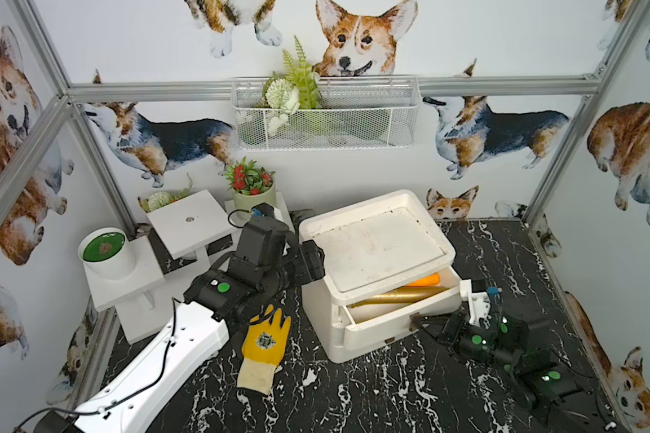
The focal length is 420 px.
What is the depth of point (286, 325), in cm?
100.3
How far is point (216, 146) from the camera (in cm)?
107.5
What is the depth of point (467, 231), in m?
1.224
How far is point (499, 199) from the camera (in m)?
1.242
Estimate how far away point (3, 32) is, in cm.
76.8
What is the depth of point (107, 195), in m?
1.135
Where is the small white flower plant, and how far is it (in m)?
(157, 199), 1.069 m
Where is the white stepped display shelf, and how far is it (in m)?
(190, 226), 0.927 m
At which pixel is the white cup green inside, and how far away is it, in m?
(108, 251), 0.869 m
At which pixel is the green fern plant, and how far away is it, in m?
(298, 87), 0.825 m
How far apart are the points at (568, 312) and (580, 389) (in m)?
0.612
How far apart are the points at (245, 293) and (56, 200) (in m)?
0.626
